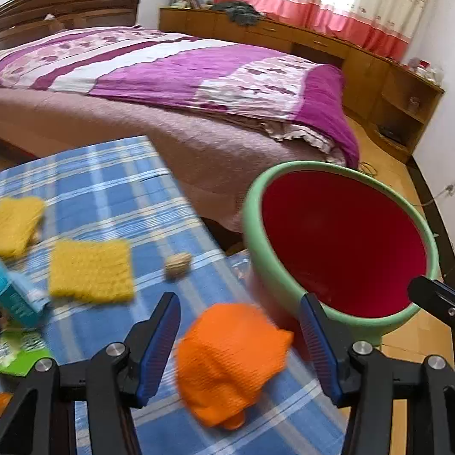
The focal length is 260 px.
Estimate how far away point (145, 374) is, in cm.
6.8
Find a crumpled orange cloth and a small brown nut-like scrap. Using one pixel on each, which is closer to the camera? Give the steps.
Crumpled orange cloth: at (230, 368), depth ~ 14.4 cm
Small brown nut-like scrap: at (177, 266), depth ~ 22.2 cm
Depths: 14.4 < 22.2
Closer: crumpled orange cloth
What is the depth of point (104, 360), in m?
0.066
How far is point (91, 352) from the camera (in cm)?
16.2
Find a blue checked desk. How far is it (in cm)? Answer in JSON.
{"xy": [117, 186], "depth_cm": 29.4}
